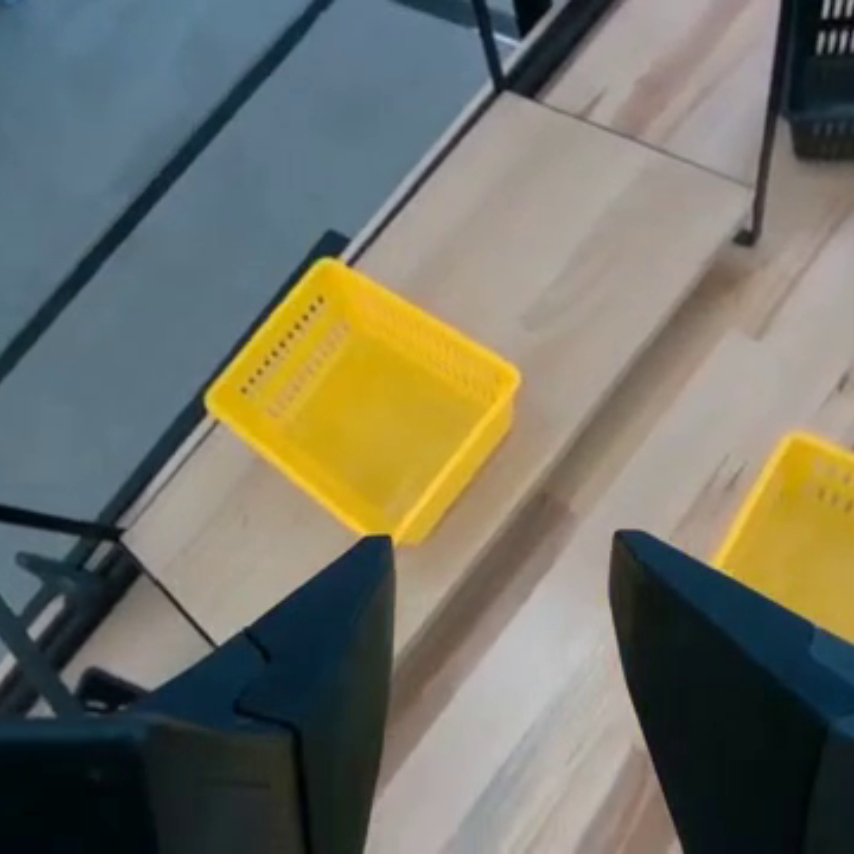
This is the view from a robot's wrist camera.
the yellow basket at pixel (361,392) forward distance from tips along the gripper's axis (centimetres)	36.5
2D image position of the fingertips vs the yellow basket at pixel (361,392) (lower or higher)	lower
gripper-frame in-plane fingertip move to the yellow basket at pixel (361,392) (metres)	0.054 left, then 0.085 down
